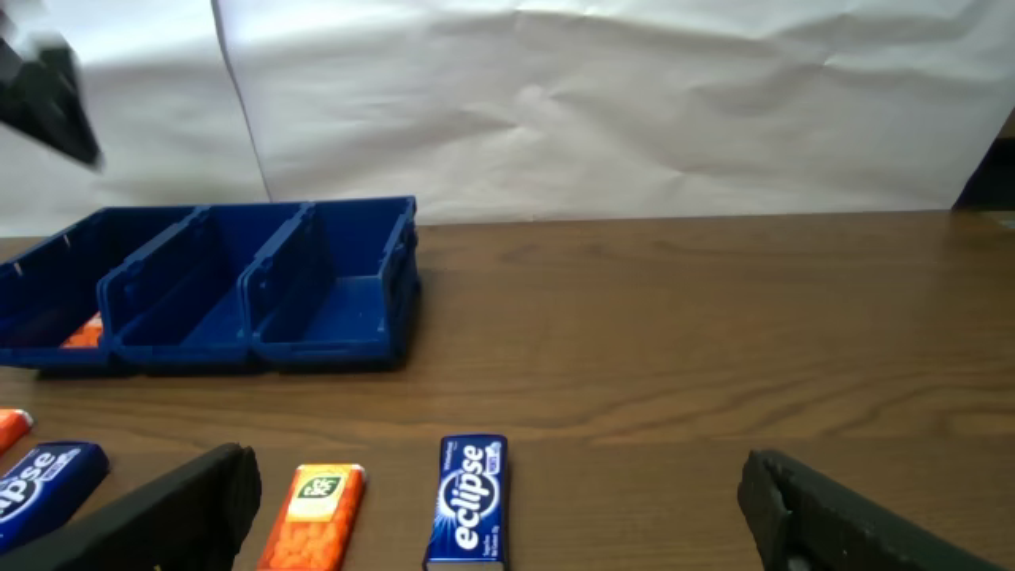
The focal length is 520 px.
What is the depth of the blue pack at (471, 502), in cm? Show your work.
Real span ≈ 3.1 cm
Endpoints: (436, 502), (501, 502)
Span in the image = 501 - 436 = 65 px
Distance from the camera = focal length * real span / span in the image = 520 * 3.1 / 65 = 24.8 cm
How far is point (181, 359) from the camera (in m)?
0.36
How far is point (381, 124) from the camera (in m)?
0.53
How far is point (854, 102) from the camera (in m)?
0.53
